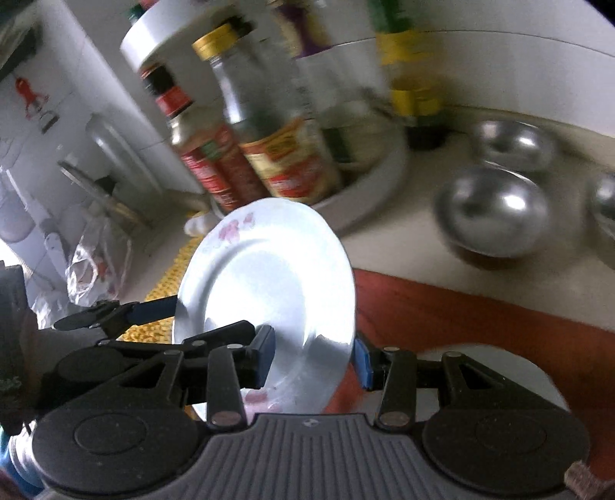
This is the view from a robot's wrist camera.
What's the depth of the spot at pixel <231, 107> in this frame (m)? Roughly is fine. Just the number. 0.22
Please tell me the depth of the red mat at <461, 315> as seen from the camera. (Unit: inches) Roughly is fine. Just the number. 9
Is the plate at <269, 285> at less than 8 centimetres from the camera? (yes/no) no
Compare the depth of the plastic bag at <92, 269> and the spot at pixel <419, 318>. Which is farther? plastic bag at <92, 269>
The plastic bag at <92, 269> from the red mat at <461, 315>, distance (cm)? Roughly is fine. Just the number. 54
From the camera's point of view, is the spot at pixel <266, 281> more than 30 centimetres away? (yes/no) no
